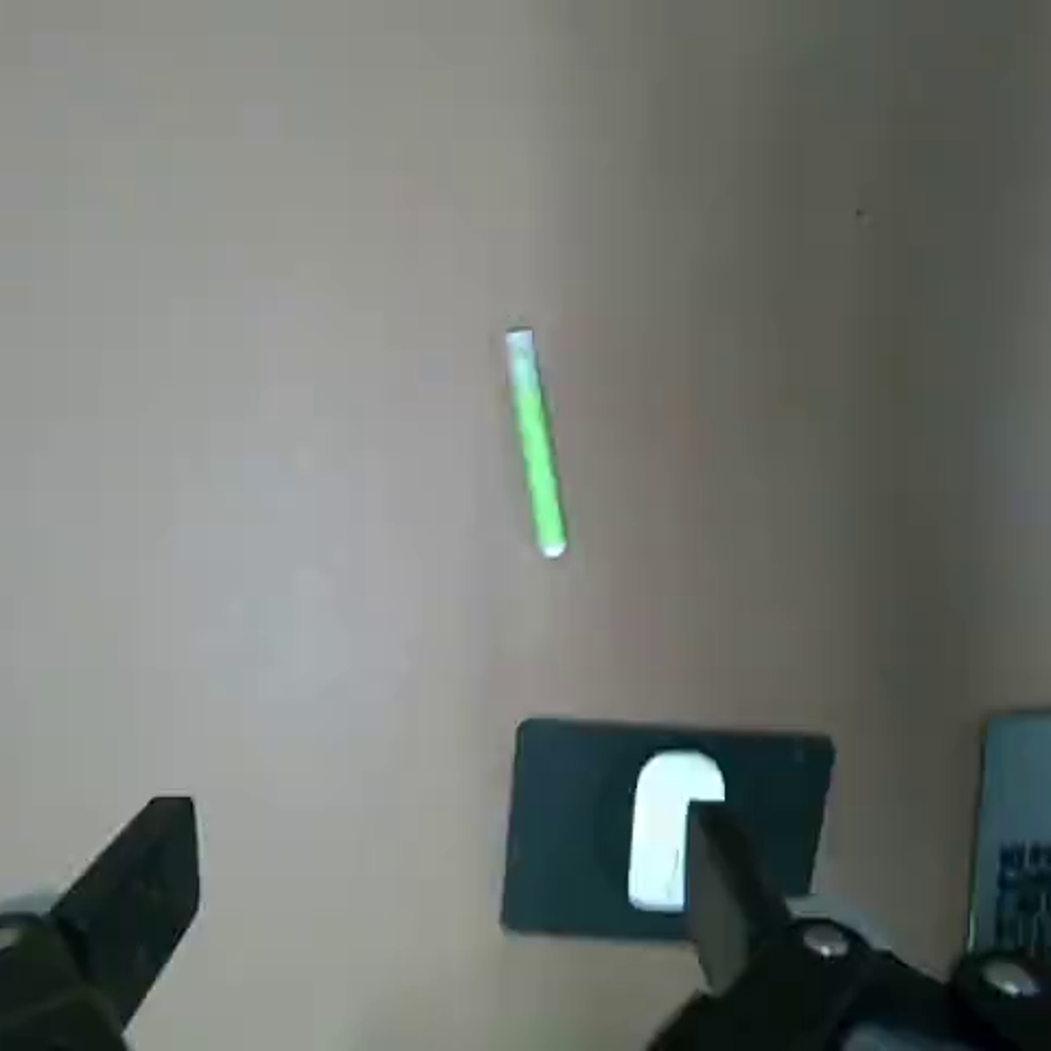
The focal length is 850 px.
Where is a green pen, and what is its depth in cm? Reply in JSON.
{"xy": [539, 443], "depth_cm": 49.8}
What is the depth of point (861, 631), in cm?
53.1
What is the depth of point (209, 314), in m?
0.488
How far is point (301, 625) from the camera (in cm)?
53.2
